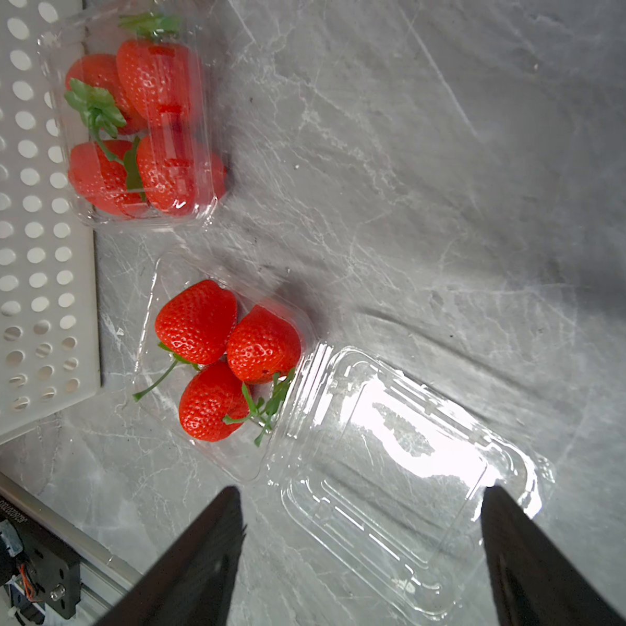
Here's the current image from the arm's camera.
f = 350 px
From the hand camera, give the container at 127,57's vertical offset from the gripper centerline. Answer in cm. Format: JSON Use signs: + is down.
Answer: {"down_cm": -11.1}
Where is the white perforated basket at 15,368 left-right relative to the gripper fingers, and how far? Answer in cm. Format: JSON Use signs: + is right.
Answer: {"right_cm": -22.4}
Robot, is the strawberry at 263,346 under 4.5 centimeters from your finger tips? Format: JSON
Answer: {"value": false}
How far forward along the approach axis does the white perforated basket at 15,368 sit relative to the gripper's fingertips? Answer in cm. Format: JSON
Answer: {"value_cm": 12.0}
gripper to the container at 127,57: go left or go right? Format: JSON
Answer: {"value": "left"}
